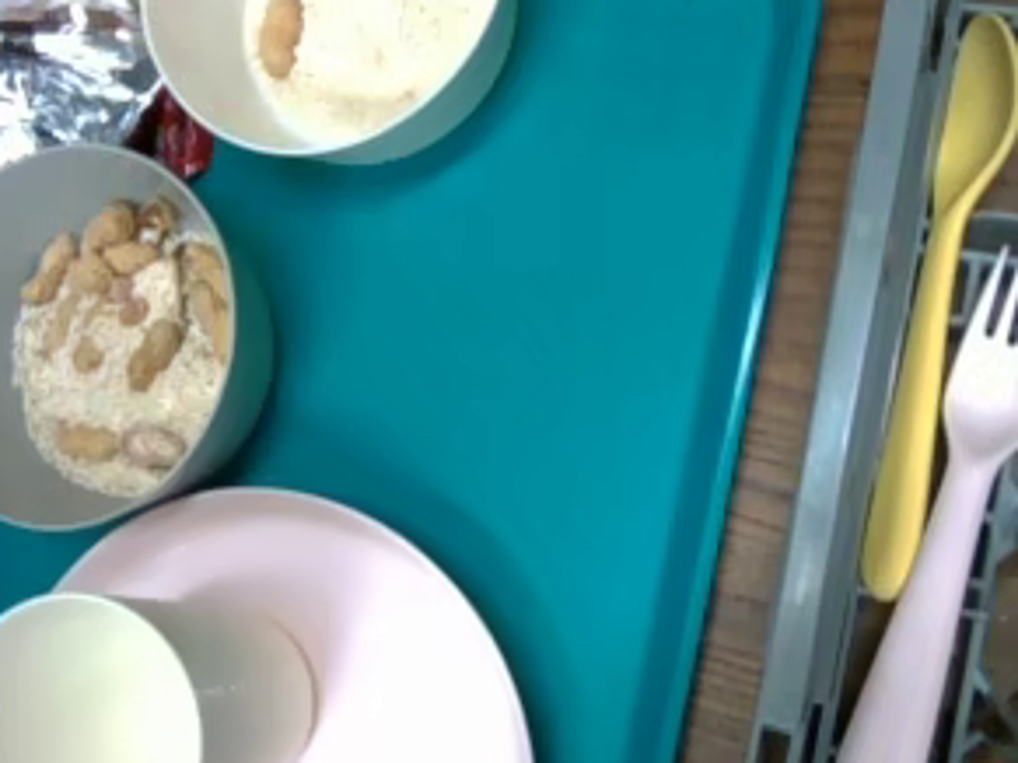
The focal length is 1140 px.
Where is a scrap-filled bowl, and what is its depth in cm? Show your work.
Pixel: (152, 292)
Edges: (7, 170), (149, 501)
Span in the image = √((149 - 7)² + (501 - 170)²) = 360 px
Physical span ≈ 11.4 cm
Depth = focal length × physical span / span in the image = 1140 × 11.4 / 360 = 36.1 cm
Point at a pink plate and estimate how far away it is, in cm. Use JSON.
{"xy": [292, 558], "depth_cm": 36.3}
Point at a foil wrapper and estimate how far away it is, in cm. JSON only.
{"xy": [33, 82], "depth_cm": 35.9}
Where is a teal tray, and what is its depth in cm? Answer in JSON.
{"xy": [515, 278], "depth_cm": 36.3}
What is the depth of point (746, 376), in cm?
33.1
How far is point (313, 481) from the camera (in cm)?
37.4
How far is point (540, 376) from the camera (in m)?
0.36
